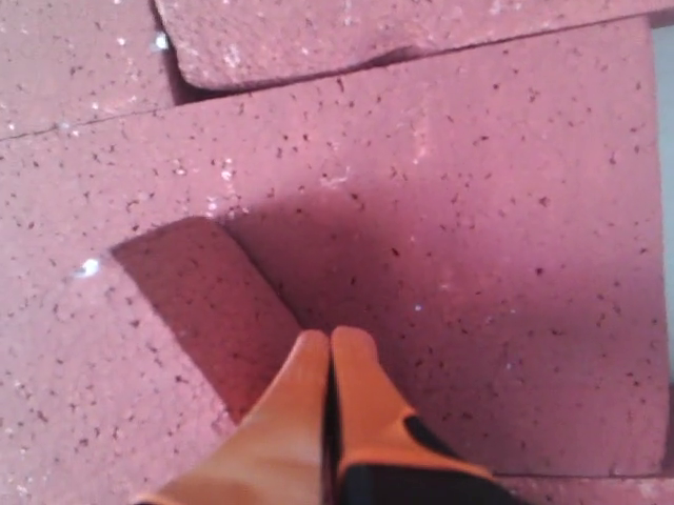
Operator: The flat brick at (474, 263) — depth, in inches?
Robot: Depth: 5.6 in.
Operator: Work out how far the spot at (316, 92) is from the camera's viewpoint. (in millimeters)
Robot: About 142 mm from the camera.
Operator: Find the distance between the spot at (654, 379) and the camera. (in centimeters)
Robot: Close to 13.7 cm.
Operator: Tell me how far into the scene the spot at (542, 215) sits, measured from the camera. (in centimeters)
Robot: Looks like 13.4 cm.
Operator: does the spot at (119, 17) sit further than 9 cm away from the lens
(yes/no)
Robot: yes
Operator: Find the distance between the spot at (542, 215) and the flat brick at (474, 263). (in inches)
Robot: That's roughly 0.8 in.
